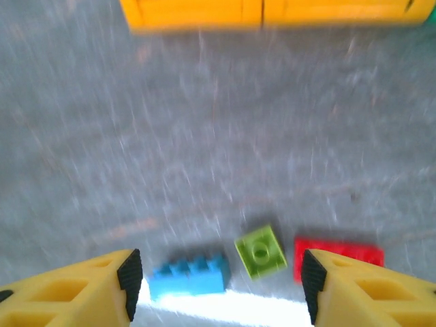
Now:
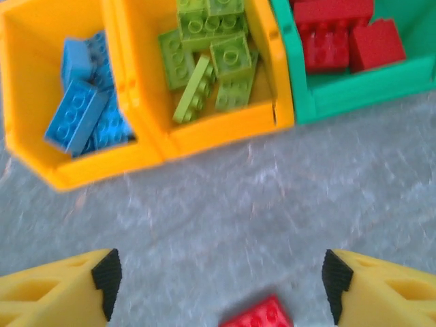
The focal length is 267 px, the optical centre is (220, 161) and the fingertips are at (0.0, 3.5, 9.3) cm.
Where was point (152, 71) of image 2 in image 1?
out of view
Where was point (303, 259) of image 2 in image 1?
[373, 174]
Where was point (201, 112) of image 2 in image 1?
out of view
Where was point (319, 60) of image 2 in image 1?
out of view
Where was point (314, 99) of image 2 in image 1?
out of view
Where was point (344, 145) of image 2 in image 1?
out of view
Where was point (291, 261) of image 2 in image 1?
[358, 173]
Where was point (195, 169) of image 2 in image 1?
[282, 51]
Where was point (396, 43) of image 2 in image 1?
out of view
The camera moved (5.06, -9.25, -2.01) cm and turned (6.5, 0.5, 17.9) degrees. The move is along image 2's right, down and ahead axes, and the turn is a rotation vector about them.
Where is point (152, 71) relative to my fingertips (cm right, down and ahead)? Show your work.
In image 1: out of view, so can't triangulate
Depth ≈ 24.0 cm
Right of the camera = (x - centre x) · depth / focal length = (152 - 220) · 24.0 / 267 = -6.1 cm
Down from the camera = (y - centre y) · depth / focal length = (71 - 161) · 24.0 / 267 = -8.1 cm
Offset = (right, down, depth) - fingertips = (-6.1, -8.1, 24.0) - (0.0, 3.5, 9.3) = (-6.1, -11.6, 14.7) cm
Between the fingers? no
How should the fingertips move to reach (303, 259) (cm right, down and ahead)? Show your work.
In image 1: (373, 174)
Lens distortion: small
Without the rotation = (373, 174) rotated by (-6.5, -0.5, -17.9) degrees = (372, 157)
Shift in y = 157 - 259 = -102 px
Pixels from centre = 157 - 161 = -4 px
Depth = (focal length · move down - pixels from centre · move ahead) / shift = (267 · (-9.25) - (-4) · (-2.01)) / (-102) = (-2469.75 - 8.04) / (-102) = -2477.79 / (-102) = 24.3 cm
Right of the camera = (x - centre x) · depth / focal length = (303 - 220) · 24.3 / 267 = 7.6 cm
Down from the camera = (y - centre y) · depth / focal length = (259 - 161) · 24.3 / 267 = 8.9 cm
Offset = (right, down, depth) - fingertips = (7.6, 8.9, 24.3) - (0.0, 3.5, 9.3) = (7.6, 5.4, 15.0) cm
Between the fingers? no
